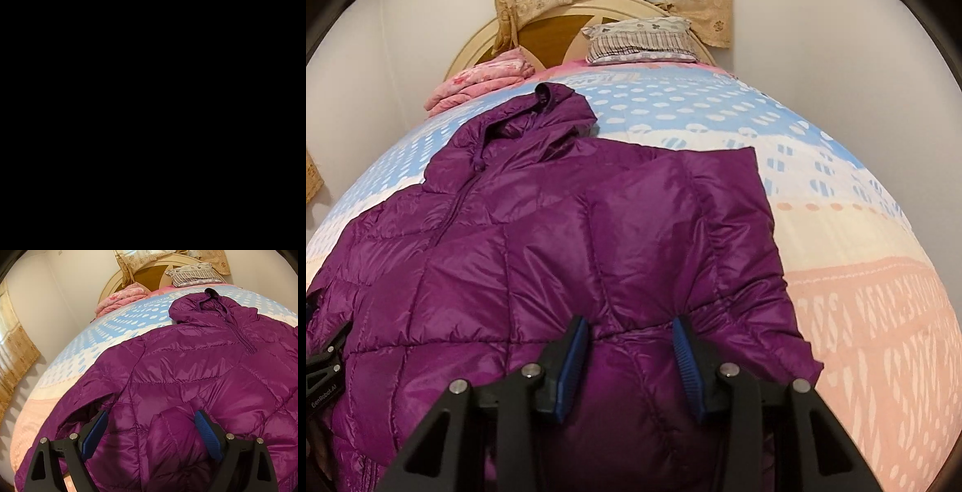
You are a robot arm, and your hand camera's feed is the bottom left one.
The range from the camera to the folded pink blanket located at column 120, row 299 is 103 centimeters.
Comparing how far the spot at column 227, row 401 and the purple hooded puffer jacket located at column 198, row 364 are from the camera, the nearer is the spot at column 227, row 401.
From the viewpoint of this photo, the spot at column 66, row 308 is 152 centimeters away.
